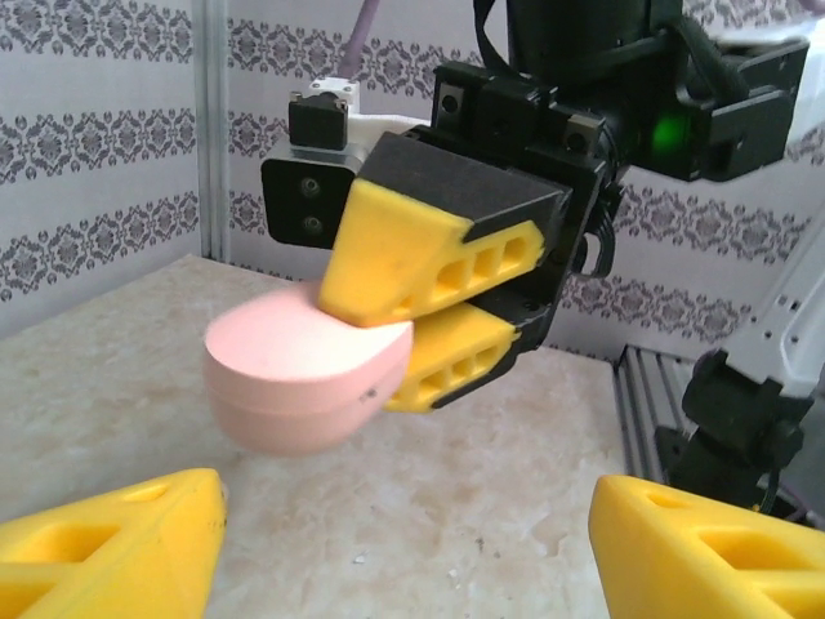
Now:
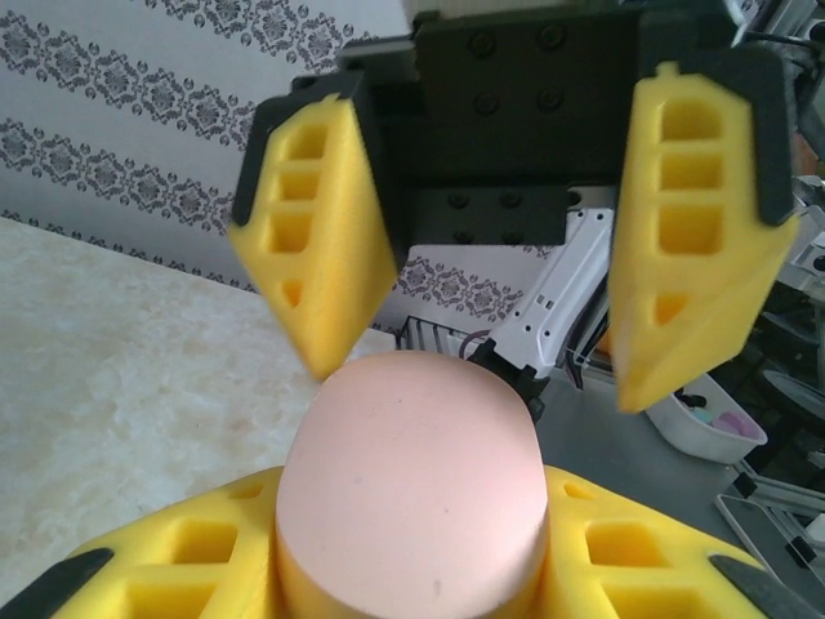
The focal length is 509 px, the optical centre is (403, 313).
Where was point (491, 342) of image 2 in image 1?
[722, 354]
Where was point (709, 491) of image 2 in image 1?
out of view
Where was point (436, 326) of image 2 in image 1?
[659, 355]
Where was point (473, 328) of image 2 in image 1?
[704, 351]
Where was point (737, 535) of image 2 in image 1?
out of view
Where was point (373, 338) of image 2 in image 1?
[587, 367]
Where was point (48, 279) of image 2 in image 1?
hidden
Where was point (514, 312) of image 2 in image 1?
[750, 318]
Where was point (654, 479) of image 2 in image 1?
out of view
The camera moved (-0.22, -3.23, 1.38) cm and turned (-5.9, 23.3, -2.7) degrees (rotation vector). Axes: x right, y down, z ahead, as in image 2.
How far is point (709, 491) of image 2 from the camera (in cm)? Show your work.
In image 1: out of view, so can't triangulate
Depth by eye ≈ 71.2 cm
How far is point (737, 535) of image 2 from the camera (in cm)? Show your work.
In image 1: out of view, so can't triangulate
Depth by eye ≈ 64.5 cm
